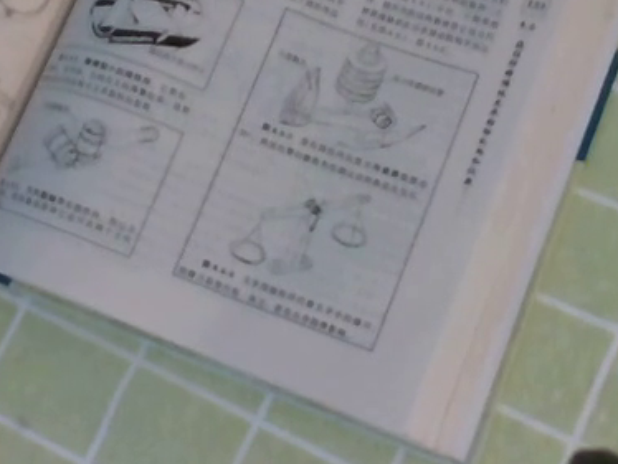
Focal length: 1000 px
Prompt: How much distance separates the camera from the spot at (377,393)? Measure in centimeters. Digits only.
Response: 33.4

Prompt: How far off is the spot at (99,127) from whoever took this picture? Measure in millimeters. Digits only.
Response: 361

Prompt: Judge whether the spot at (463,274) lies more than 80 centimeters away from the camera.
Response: No.

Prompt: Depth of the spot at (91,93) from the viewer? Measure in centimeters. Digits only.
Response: 36.5

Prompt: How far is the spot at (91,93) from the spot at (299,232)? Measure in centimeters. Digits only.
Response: 9.2

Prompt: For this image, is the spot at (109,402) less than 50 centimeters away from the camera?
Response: Yes.

